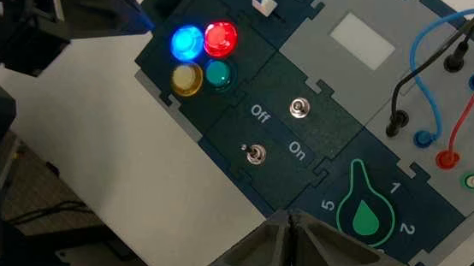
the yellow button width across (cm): 2.8
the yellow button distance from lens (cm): 32.7
